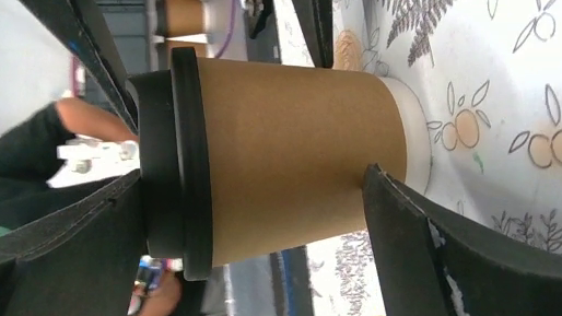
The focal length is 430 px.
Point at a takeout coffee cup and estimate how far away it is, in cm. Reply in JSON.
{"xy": [278, 142], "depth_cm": 14.0}
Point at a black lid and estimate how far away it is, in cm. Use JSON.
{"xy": [190, 126], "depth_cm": 13.2}
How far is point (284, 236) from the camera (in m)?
0.150
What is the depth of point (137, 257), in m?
0.135
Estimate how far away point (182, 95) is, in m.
0.136
